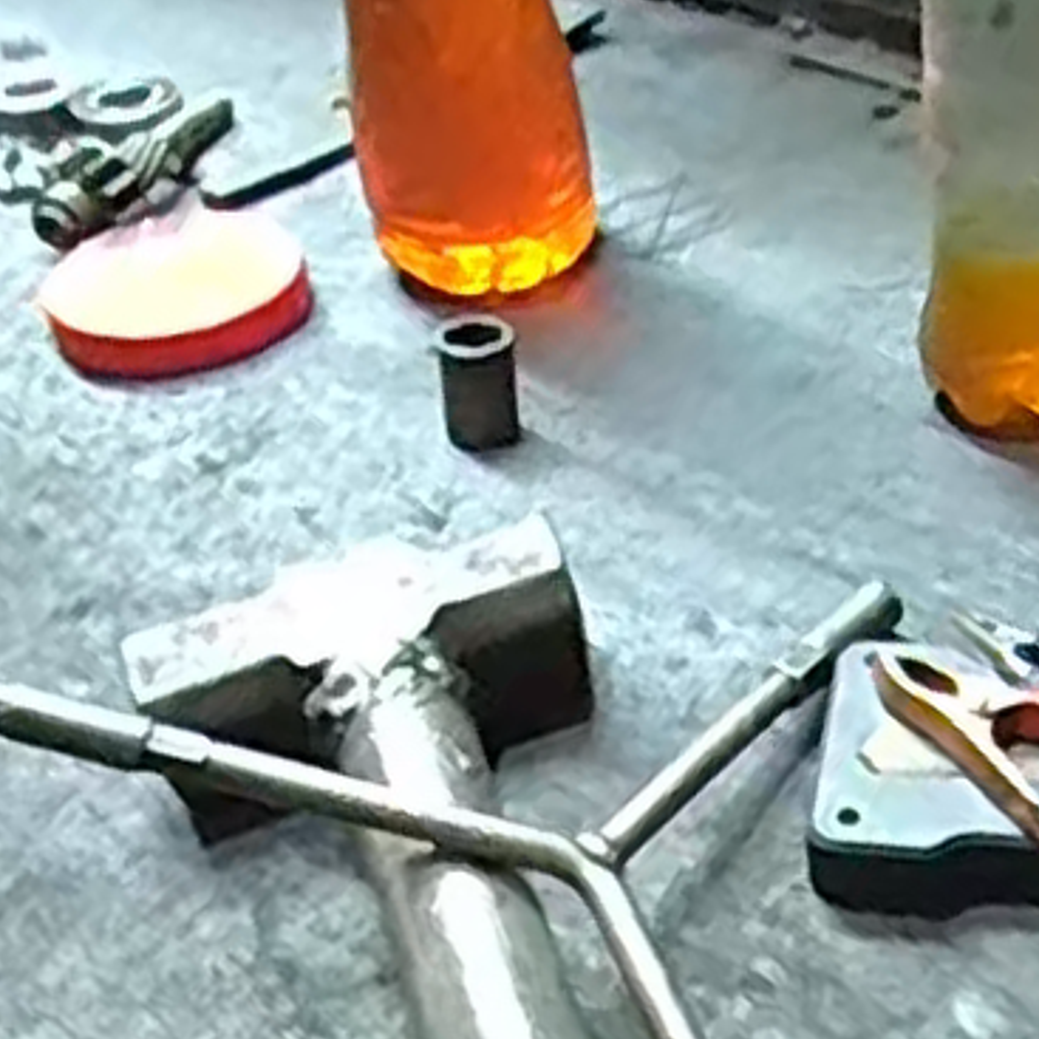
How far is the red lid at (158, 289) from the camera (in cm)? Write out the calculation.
Edge pixels: (55, 347), (298, 244)
True size ≈ 9.3 cm
Size in the image = √((298 - 55)² + (347 - 244)²) = 264 px
Focal length ≈ 1720 px
Distance = focal length × true size / size in the image = 1720 × 9.3 / 264 = 60.6 cm
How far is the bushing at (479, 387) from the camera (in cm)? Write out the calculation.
Edge pixels: (473, 317), (484, 458)
True size ≈ 4.3 cm
Size in the image = √((484 - 473)² + (458 - 317)²) = 141 px
Distance = focal length × true size / size in the image = 1720 × 4.3 / 141 = 52.5 cm
